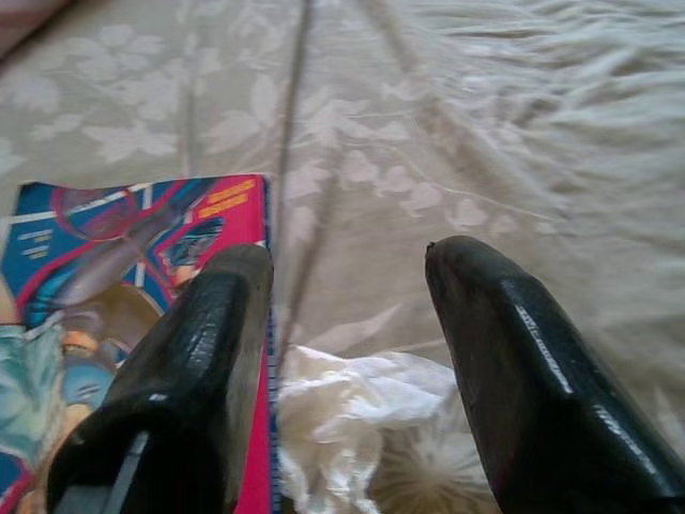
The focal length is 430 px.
In this image, which is closer: the spot at (427, 93) or the spot at (107, 255)?
Answer: the spot at (107, 255)
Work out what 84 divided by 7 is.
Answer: 12
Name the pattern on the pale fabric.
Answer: Leaves and vines
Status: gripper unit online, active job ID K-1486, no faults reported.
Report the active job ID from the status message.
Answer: K-1486
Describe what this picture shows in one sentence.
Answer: Two glossy black gripper fingers are open above a pale patterned cloth, with a crumpled, shiny white wad between them and a colorful illustrated book or magazine on the left.
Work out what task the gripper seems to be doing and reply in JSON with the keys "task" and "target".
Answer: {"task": "reaching to pick up an object", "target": "crumpled white wad"}
